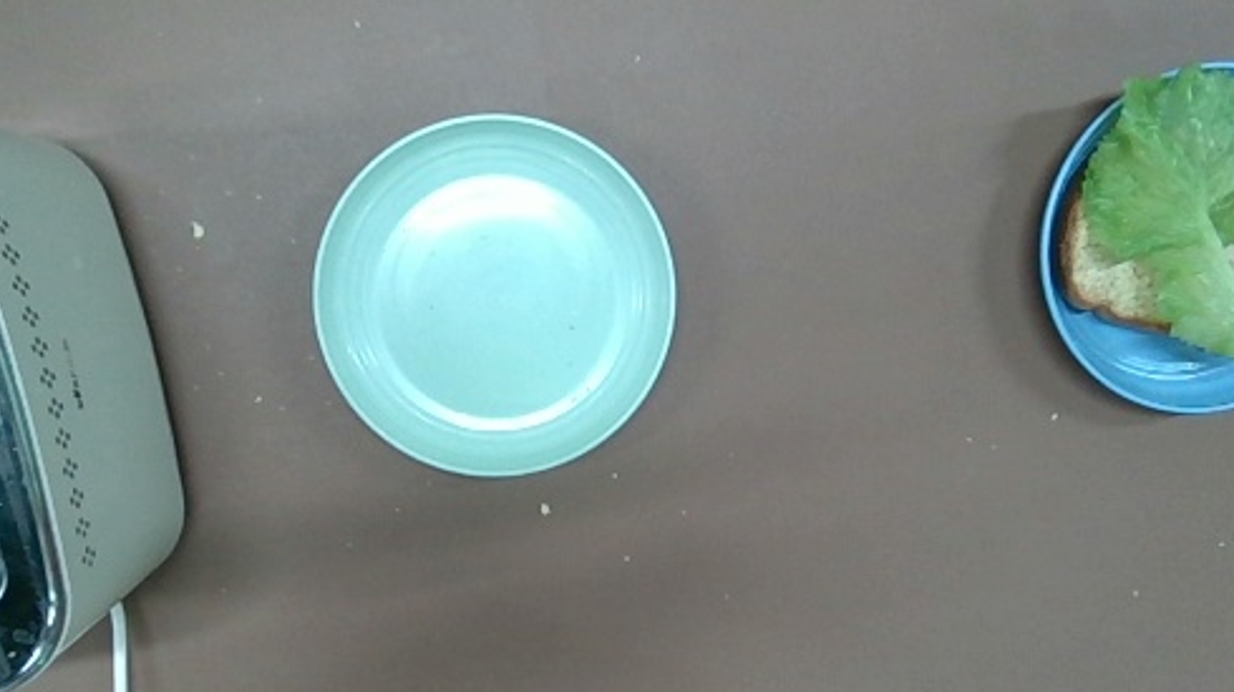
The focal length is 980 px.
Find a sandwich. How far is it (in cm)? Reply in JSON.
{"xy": [1187, 212], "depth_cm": 52.1}
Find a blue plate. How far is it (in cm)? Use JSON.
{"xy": [494, 283], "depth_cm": 55.3}
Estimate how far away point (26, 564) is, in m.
0.389
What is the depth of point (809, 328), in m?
0.572
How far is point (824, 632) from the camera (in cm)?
60.0
